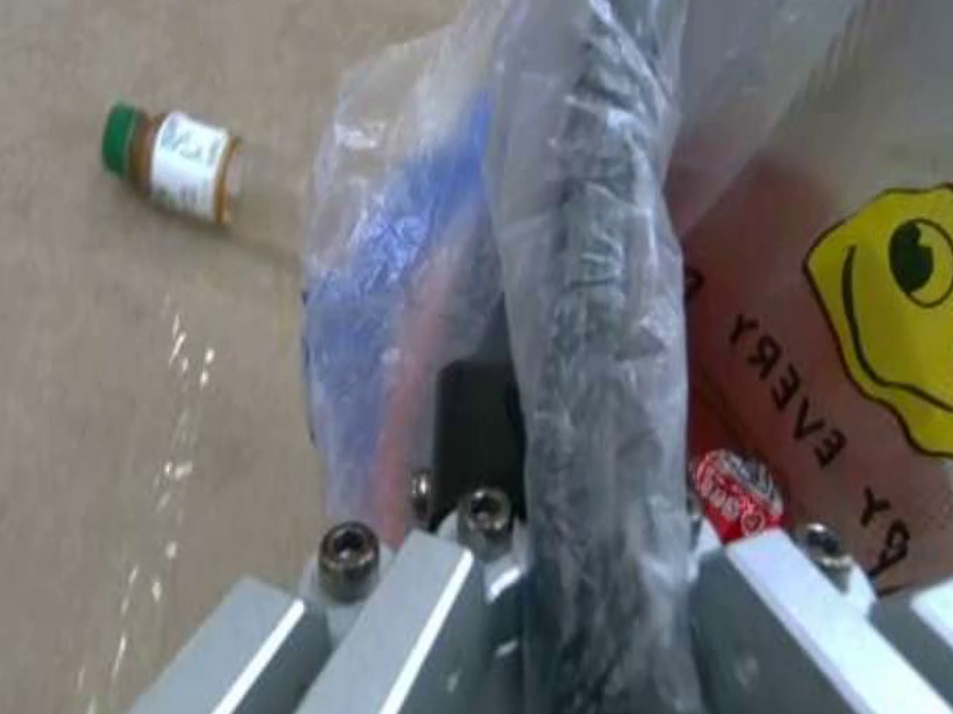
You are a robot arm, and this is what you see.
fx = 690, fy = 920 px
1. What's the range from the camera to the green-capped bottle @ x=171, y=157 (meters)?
0.478 m
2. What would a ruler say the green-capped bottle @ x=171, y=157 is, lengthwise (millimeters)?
98 mm
